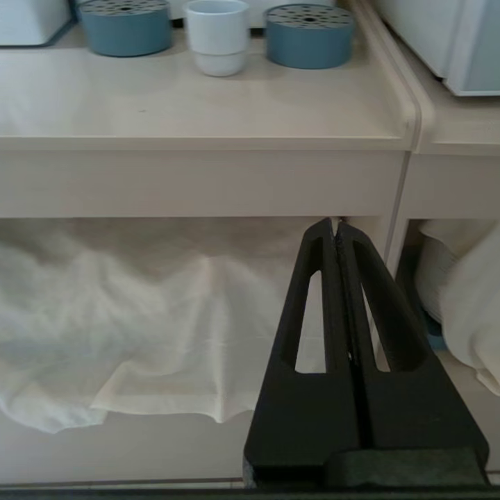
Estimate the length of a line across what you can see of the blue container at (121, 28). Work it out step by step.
Real span ≈ 11.1 cm
Edge pixels: (83, 28), (171, 28)
Span in pixels = 171 − 83 = 88 px
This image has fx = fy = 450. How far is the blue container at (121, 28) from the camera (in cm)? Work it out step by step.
Depth = focal length × real span ÷ span in pixels = 450 × 11.1 ÷ 88 = 56.8 cm
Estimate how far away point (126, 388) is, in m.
0.76
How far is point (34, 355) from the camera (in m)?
0.77
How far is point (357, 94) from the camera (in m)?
0.52
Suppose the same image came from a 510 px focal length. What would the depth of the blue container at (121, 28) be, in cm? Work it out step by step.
Depth = focal length × real span ÷ span in pixels = 510 × 11.1 ÷ 88 = 64.3 cm
